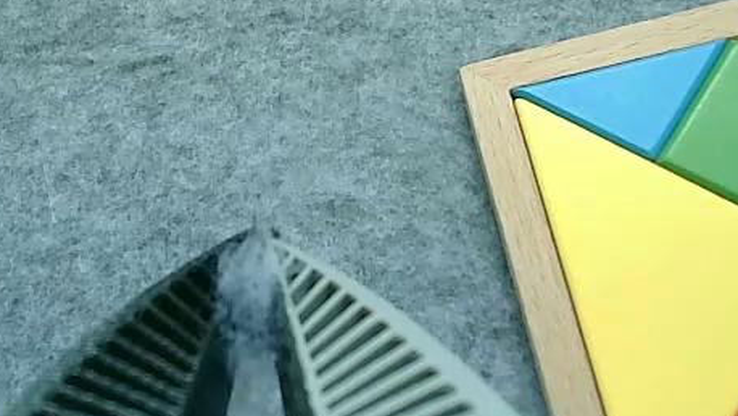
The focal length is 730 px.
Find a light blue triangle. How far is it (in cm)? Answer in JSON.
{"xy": [632, 102], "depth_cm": 16.7}
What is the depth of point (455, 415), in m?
0.085
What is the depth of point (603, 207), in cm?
16.0
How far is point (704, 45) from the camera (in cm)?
16.7
